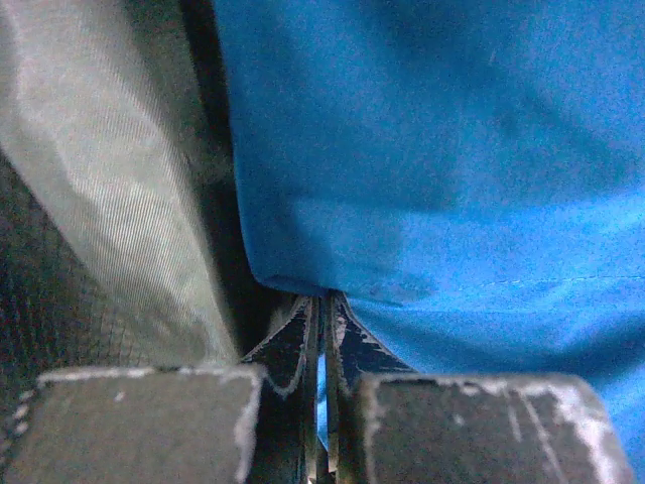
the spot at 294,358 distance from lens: 81 mm
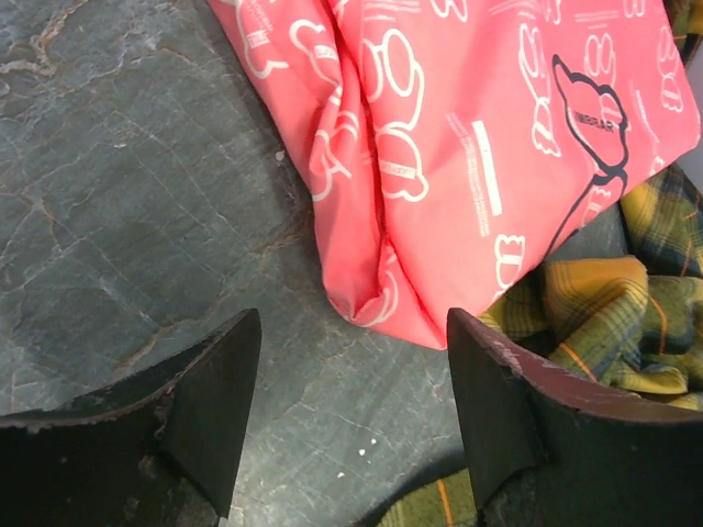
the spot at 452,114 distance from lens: 175 mm
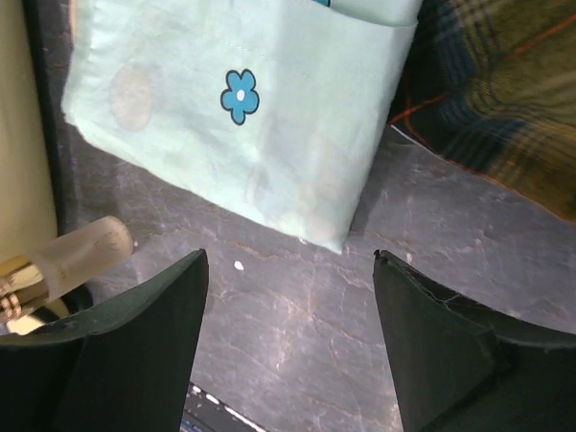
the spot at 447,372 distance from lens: 78 mm
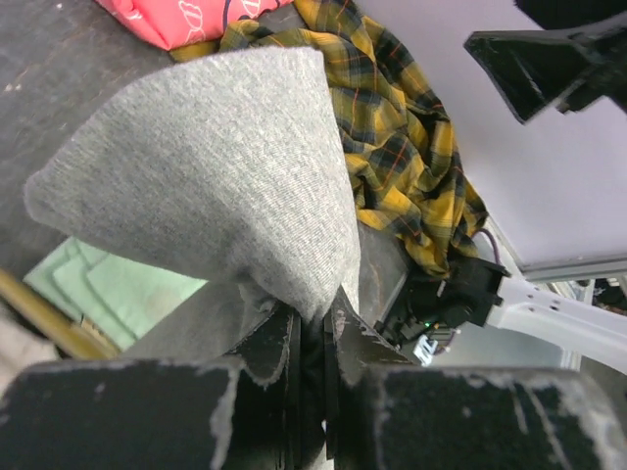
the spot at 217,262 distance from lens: 117 mm
